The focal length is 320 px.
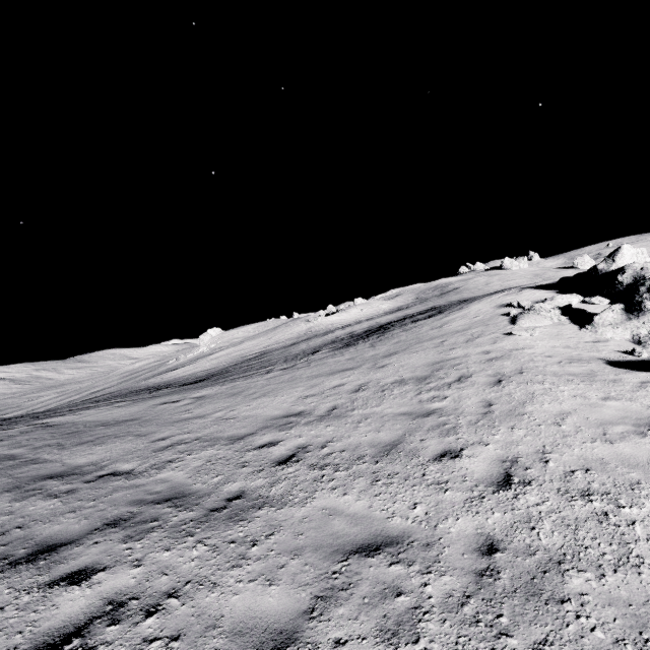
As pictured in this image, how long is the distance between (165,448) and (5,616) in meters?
5.25

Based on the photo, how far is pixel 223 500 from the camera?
586 cm

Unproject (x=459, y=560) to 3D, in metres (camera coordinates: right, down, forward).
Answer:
(1.59, 2.77, 3.83)

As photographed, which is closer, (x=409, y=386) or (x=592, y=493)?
(x=592, y=493)

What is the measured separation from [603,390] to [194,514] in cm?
899

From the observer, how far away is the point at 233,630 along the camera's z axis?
3293mm

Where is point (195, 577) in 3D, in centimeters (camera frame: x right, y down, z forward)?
(-161, 314, 404)

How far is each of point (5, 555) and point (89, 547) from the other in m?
1.34

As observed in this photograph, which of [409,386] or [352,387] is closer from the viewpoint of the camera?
[409,386]

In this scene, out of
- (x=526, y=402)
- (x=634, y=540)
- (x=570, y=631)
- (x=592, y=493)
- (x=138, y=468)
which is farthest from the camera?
(x=138, y=468)

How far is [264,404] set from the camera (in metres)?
11.3

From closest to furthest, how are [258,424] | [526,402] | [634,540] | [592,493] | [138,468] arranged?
[634,540] → [592,493] → [526,402] → [138,468] → [258,424]

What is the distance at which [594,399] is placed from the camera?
7.05 m

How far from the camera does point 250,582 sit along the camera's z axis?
3879mm

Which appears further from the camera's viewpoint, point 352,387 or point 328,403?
point 352,387

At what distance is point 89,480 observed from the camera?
24.8ft

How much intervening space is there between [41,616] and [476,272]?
79.8m

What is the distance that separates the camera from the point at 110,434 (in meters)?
11.5

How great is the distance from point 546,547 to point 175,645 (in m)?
4.18

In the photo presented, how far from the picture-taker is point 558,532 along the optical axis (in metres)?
4.00

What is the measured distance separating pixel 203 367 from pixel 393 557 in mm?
38773

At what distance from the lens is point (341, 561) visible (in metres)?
4.04

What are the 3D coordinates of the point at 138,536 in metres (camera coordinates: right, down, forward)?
(-2.87, 3.26, 5.00)
